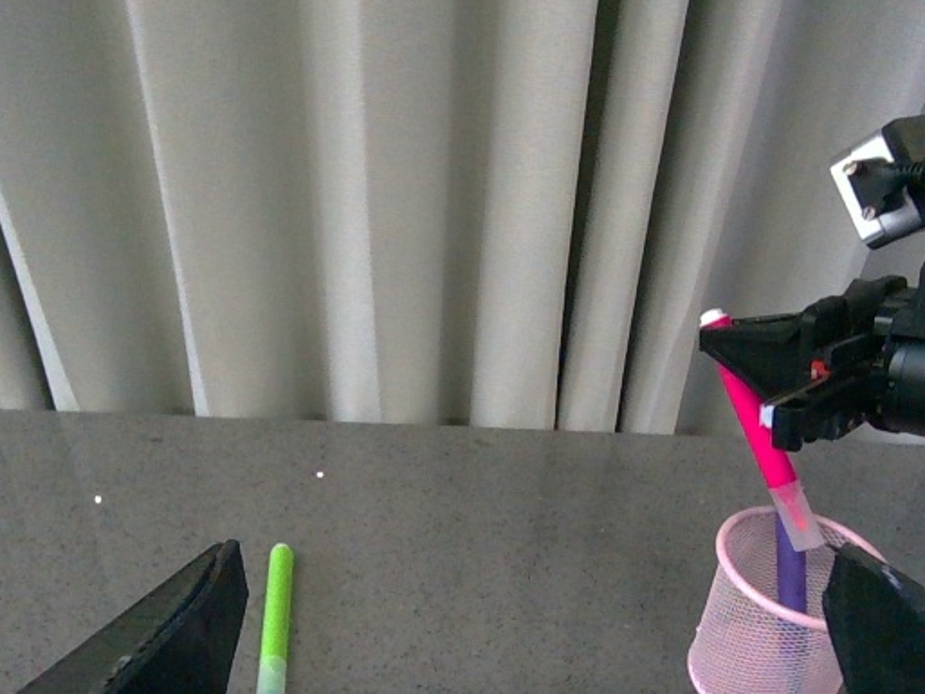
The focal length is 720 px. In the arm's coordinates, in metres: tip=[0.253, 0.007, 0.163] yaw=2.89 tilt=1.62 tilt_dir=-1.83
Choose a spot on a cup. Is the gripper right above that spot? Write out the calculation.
Cup: pixel (765, 639)
Where the gripper would land: below the image
Offset right in the image ~ 0.151 m
Offset up in the image ~ 0.189 m
Image right, in the arm's axes = (cos(yaw), sin(yaw)) = (cos(2.89), sin(2.89)) = (-0.969, 0.249)
Image up, in the arm's axes = (-sin(yaw), cos(yaw)) = (-0.249, -0.969)
Move = offset right * image right + offset up * image up = 0.151 * (-0.969, 0.249) + 0.189 * (-0.249, -0.969) = (-0.193, -0.146) m
Goal = tip + move = (0.253, 0.007) + (-0.193, -0.146) = (0.060, -0.139) m
Distance to move = sqrt((-0.193)**2 + (-0.146)**2) = 0.242 m
Lined up (within 0.02 m)? 0.242 >= 0.02, so no
